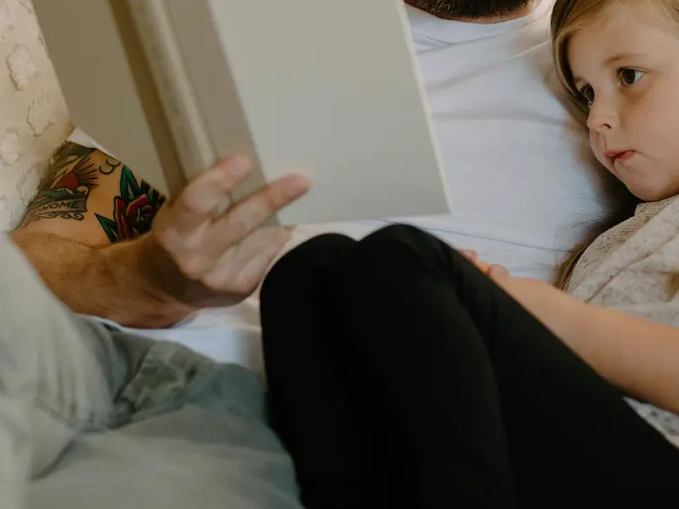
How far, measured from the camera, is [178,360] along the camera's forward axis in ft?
4.58

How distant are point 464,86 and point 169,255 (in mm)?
442

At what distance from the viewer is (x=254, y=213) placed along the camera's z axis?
1.23m

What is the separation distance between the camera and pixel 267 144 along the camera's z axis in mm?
1188

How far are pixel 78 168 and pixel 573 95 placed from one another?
1.58 ft

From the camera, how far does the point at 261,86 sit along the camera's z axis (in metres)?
1.14

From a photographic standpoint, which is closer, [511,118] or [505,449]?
[505,449]

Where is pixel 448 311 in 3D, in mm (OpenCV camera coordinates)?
(76, 40, 1211)

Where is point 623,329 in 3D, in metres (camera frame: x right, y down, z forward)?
(0.21, 0.06, 1.28)

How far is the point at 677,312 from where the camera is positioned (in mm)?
1341

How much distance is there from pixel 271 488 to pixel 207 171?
0.24m

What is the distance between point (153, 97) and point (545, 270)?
0.49 meters

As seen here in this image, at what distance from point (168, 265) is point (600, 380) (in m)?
0.34

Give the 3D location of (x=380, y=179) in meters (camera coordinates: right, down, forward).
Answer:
(0.03, -0.05, 1.19)

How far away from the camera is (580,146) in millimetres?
1634

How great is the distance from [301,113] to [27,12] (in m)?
0.82

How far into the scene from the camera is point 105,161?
66.6 inches

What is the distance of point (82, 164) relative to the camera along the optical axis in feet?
5.62

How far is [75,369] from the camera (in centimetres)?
126
